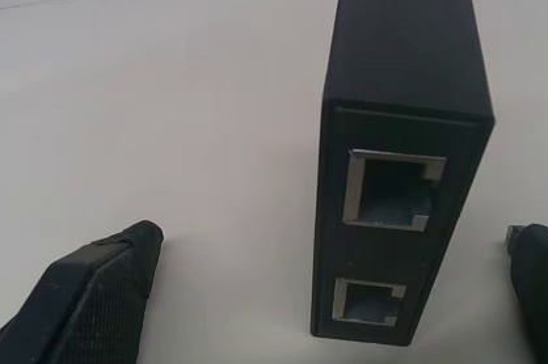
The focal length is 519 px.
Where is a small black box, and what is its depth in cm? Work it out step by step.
Location: (401, 118)
Edges: (320, 133), (484, 149)
Apparent size = √((484 − 320)² + (149 − 133)²) = 165 px
Physical size ≈ 2.0 cm
Distance = focal length × physical size ÷ apparent size = 519 × 2.0 ÷ 165 = 6.3 cm
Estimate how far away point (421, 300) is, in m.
0.08
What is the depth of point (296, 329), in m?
0.09
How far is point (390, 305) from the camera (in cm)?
8.2
